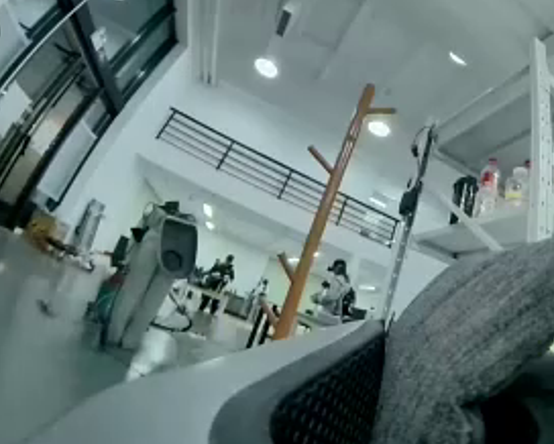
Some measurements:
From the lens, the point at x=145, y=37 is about 4.67 meters away.
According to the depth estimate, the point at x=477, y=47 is 1.24 meters from the camera.
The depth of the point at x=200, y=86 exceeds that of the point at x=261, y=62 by 0.96 meters.
